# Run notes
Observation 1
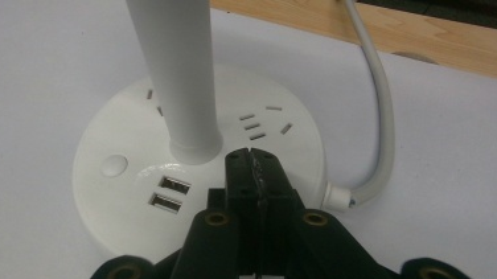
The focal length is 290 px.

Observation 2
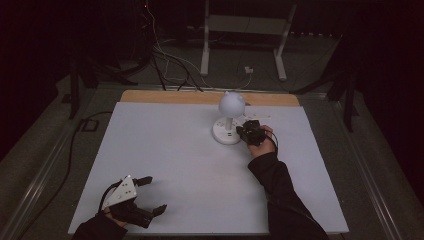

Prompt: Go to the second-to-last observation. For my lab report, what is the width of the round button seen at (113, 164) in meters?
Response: 0.012 meters.

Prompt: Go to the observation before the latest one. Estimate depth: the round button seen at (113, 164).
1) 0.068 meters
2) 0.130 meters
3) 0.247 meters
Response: 2) 0.130 meters

